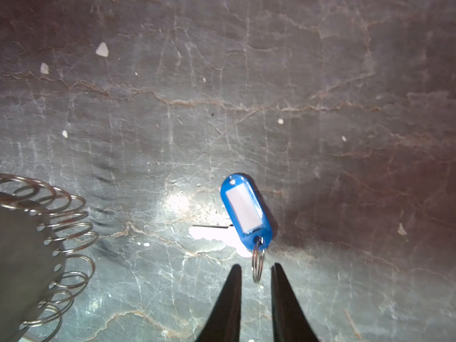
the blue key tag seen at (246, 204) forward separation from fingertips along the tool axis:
0.038 metres
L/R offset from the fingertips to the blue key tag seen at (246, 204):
left by 0.006 metres
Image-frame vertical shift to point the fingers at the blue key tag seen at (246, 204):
up
